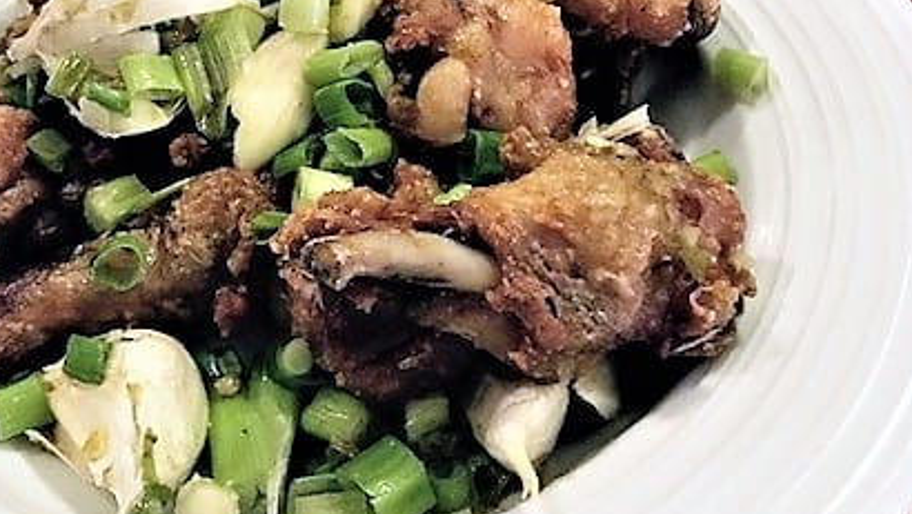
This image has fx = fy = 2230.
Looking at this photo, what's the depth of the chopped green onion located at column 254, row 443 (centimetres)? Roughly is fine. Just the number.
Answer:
34
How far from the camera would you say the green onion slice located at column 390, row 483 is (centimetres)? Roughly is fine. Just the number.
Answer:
33
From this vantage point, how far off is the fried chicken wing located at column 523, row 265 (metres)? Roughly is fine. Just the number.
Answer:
0.32
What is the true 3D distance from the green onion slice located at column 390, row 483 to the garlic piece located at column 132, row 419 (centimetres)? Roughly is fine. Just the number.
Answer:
4
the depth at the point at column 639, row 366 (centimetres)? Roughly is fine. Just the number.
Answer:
34
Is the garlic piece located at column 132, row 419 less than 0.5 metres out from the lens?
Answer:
Yep.
